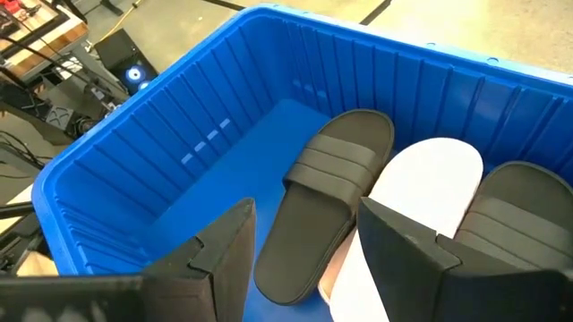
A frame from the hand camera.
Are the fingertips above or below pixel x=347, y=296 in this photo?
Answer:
above
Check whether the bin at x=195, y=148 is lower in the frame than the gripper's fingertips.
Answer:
no
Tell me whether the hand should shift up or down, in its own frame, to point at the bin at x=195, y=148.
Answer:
down
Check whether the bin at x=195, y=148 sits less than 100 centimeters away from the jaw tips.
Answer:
yes
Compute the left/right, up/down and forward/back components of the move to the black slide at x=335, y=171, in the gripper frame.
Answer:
right 5.0 centimeters, down 8.3 centimeters, forward 23.5 centimeters
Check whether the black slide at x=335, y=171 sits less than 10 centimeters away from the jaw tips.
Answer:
no
